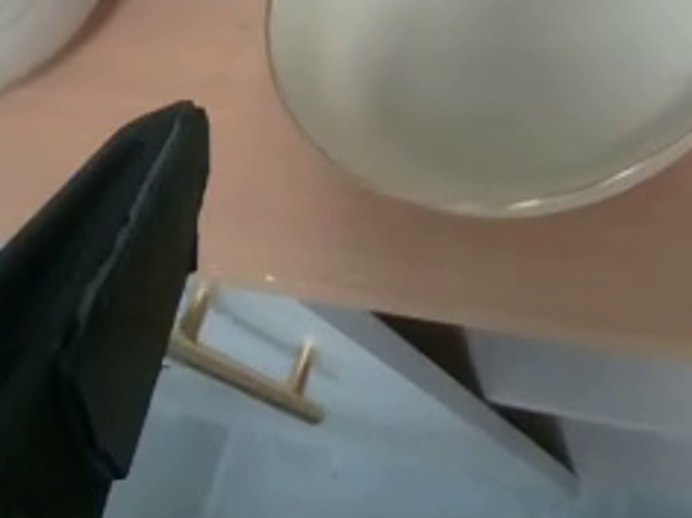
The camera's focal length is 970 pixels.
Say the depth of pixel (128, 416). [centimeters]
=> 10.0
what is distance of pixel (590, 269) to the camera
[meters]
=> 0.218
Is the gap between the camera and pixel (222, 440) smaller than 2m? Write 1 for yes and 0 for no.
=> 1
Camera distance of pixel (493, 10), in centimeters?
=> 25.6
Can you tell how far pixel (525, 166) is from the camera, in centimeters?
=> 23.3
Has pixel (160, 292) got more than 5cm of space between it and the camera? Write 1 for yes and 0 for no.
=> 1
